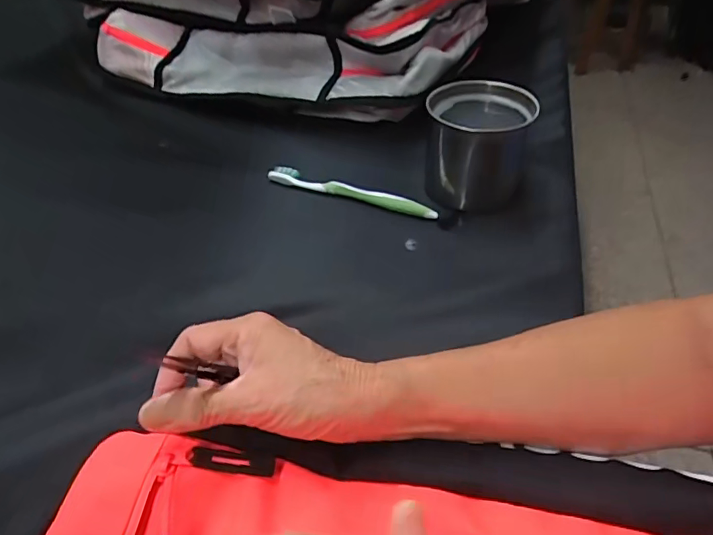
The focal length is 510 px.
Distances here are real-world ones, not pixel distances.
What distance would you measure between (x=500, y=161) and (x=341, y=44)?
24.3cm

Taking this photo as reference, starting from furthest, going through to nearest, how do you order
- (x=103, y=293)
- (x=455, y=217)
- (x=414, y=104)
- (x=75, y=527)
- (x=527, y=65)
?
(x=527, y=65) > (x=414, y=104) > (x=455, y=217) > (x=103, y=293) > (x=75, y=527)

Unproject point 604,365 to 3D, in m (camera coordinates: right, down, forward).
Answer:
(0.146, 0.058, 0.304)

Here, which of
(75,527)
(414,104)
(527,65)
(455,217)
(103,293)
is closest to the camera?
(75,527)

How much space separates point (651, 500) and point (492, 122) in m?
0.360

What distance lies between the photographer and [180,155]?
22.58 inches

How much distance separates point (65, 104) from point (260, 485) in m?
0.690

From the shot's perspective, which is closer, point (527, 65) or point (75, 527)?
point (75, 527)

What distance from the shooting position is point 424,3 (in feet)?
2.236

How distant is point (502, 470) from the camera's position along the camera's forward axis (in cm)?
30.1

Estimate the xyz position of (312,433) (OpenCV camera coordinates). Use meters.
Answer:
(-0.024, 0.091, 0.283)

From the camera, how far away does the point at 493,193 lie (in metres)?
0.509

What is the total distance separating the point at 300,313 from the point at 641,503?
26.0 cm

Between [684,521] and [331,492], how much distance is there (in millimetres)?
192

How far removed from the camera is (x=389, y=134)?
2.018ft

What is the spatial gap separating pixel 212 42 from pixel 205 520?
0.600 m

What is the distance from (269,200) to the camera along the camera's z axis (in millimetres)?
536

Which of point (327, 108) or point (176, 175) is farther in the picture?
point (327, 108)

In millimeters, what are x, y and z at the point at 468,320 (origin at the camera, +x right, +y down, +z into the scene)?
(89, 42, 410)

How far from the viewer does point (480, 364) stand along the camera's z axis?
30.7 centimetres

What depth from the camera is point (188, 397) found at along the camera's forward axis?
276 millimetres

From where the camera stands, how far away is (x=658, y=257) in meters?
1.722

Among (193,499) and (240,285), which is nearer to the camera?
(193,499)
